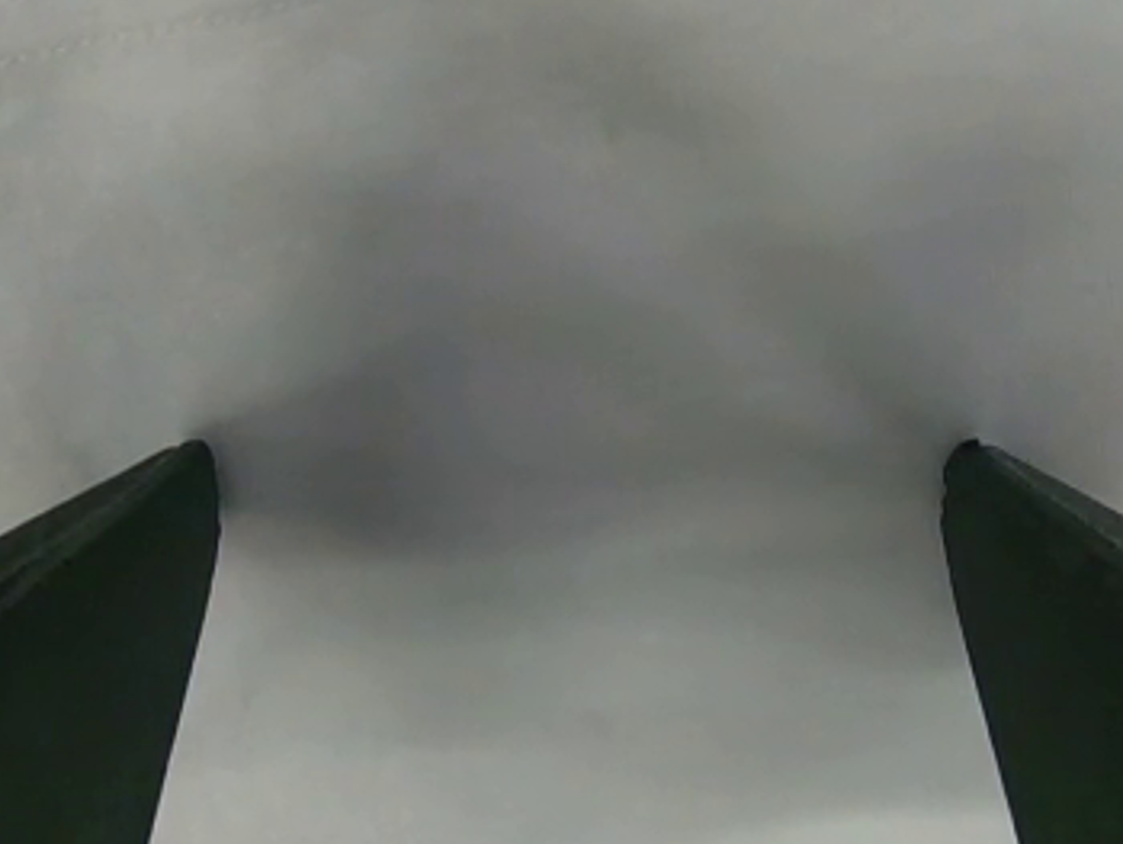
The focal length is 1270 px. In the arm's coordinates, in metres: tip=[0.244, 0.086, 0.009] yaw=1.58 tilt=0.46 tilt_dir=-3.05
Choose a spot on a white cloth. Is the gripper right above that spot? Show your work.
White cloth: pixel (803, 20)
Spot straight below the gripper: (580, 462)
Error right in the picture ≈ 0.023 m
Error up in the picture ≈ 0.053 m
Picture right, in the arm's axes = (cos(yaw), sin(yaw)) = (cos(1.58), sin(1.58)) = (-0.009, 1.000)
Picture up, in the arm's axes = (-sin(yaw), cos(yaw)) = (-1.000, -0.009)
Move = error right * picture right + error up * picture up = 0.023 * (-0.009, 1.000) + 0.053 * (-1.000, -0.009) = (-0.053, 0.023) m
New position = tip + move = (0.244, 0.086) + (-0.053, 0.023) = (0.191, 0.109) m
Distance to move = sqrt((-0.053)^2 + 0.023^2) = 0.058 m
Lined up (within 0.02 m)? 0.058 >= 0.02, so no
